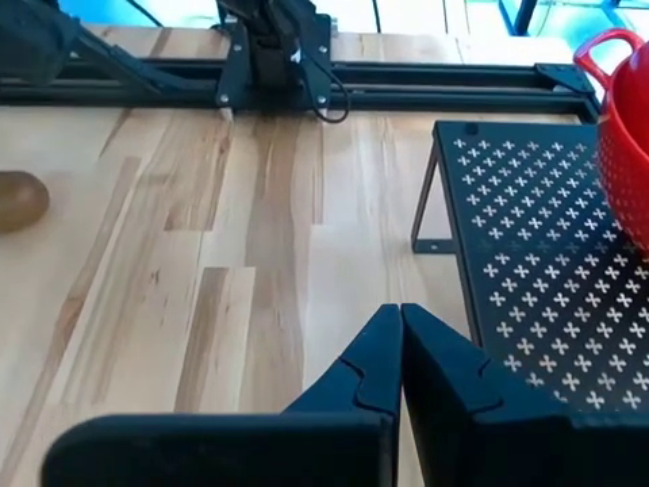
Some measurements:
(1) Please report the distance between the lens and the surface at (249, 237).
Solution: 16 inches, roughly.
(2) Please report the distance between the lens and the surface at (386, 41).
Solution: 24 inches, roughly.
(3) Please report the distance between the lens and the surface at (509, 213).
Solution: 9 inches, roughly.
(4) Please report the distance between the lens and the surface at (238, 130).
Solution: 19 inches, roughly.
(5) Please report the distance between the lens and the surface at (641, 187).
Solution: 6 inches, roughly.
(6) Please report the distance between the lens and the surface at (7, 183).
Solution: 15 inches, roughly.
